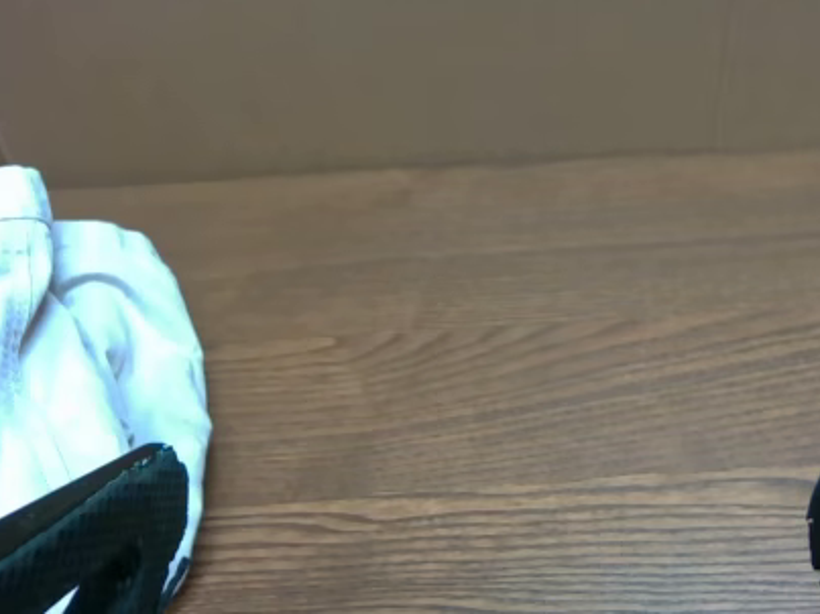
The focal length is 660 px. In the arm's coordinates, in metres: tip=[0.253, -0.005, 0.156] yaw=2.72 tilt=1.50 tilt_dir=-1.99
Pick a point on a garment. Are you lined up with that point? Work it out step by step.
Garment: pixel (29, 358)
Where the gripper would land if lowered straight down: below the image
Offset right in the image ≈ -0.213 m
Offset up in the image ≈ 0.159 m
Image right, in the arm's axes = (cos(yaw), sin(yaw)) = (cos(2.72), sin(2.72)) = (-0.912, 0.409)
Image up, in the arm's axes = (-sin(yaw), cos(yaw)) = (-0.409, -0.912)
Move = offset right × image right + offset up × image up = -0.213 × (-0.912, 0.409) + 0.159 × (-0.409, -0.912) = (0.129, -0.232) m
New position = tip + move = (0.253, -0.005) + (0.129, -0.232) = (0.382, -0.237) m
Distance to move = √(0.129² + (-0.232)²) = 0.265 m
Lined up (within 0.02 m)? 0.265 ≥ 0.02, so no
